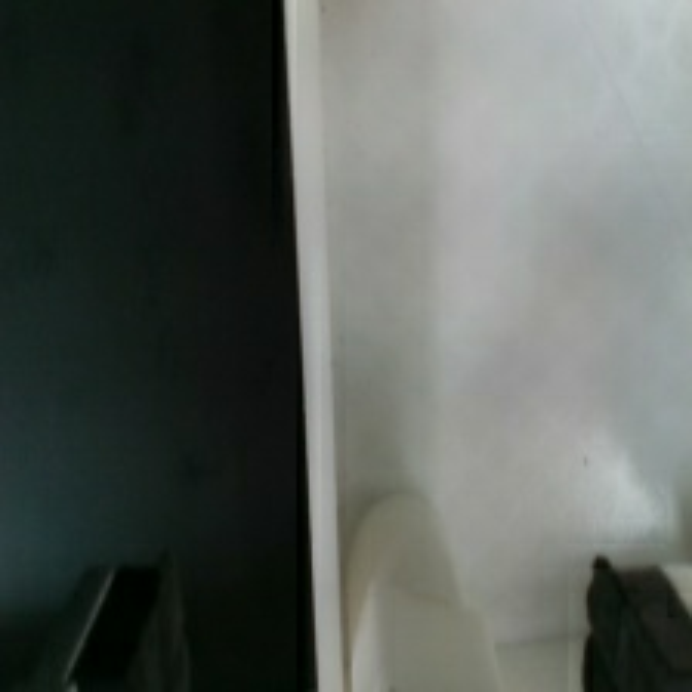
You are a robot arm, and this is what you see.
> I need to know: is pixel (412, 41) nearer the camera than pixel (196, 563) is? Format: JSON
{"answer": true}
> Can you measure pixel (125, 295) to the rounded corner socket at (403, 588), in centimeters? A rough figure will do. Format: JSON
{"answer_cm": 9}
> How far back from the lens is pixel (276, 193), in centimeters? A rough figure will do. Format: JSON
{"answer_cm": 13}
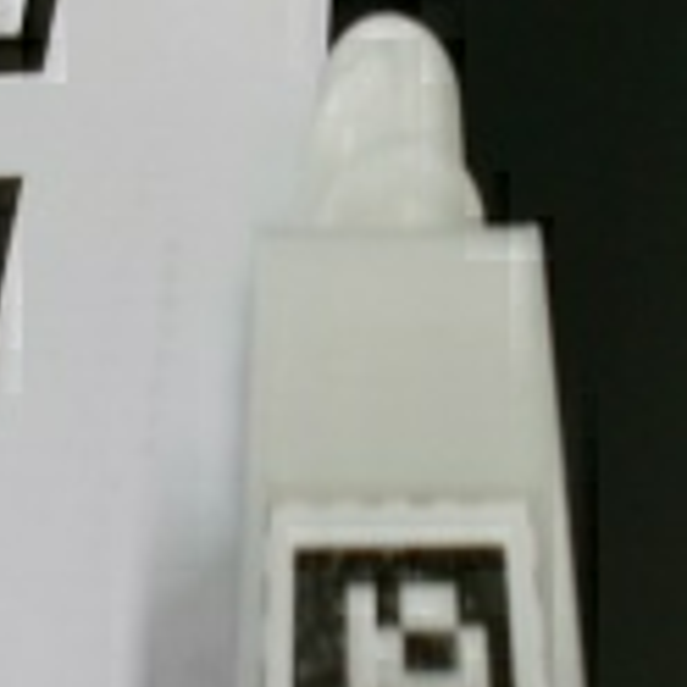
> I need to know: is pixel (13, 501) nearer the camera than the white table leg at (390, 540) is? Format: JSON
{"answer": false}
> Can you measure the white table leg at (390, 540) to pixel (540, 2), in centimeters? A rough figure will do. Format: JSON
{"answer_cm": 9}
> How far back from the lens is pixel (445, 567), in centimeters? A rough figure will do. Format: JSON
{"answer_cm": 7}
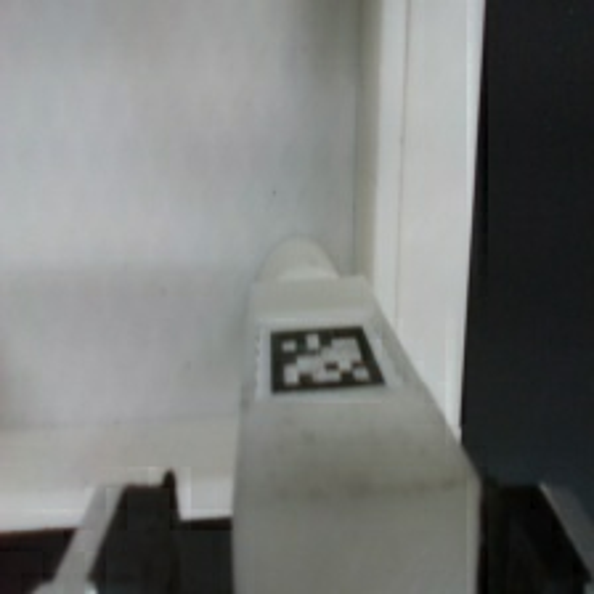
> I need to know: is the tabletop floor at (160, 239) nearer the camera than the leg at (332, 438) is? Format: JSON
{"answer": false}
> Can you measure the leg at (332, 438) to pixel (168, 83), in centimeters? A rough figure will do. Format: JSON
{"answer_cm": 10}
> How far back from the lens is pixel (502, 412), in centimeters? A rough figure will do. Format: JSON
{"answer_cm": 16}
